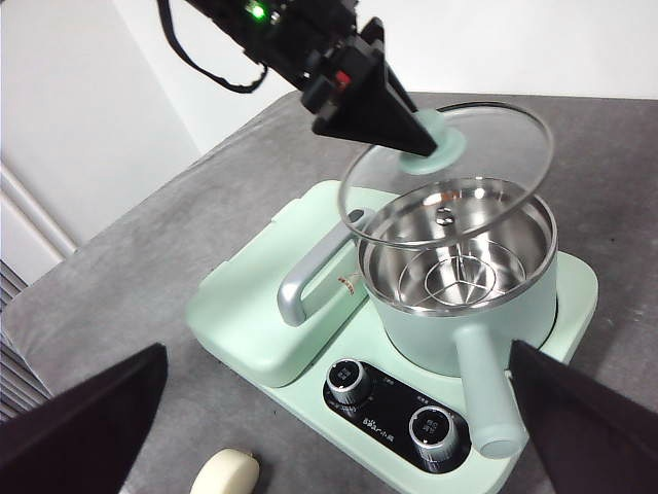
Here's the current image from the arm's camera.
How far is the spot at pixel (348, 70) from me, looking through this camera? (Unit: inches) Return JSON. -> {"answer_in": 12.0}
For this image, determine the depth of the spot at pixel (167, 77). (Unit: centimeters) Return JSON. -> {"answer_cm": 146.9}
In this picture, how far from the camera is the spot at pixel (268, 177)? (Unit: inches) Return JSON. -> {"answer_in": 32.8}
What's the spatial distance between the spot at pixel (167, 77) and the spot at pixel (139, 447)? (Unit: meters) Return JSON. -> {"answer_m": 1.557}
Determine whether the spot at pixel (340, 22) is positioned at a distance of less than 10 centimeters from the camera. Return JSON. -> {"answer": false}
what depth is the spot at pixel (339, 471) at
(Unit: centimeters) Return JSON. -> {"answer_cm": 40.7}
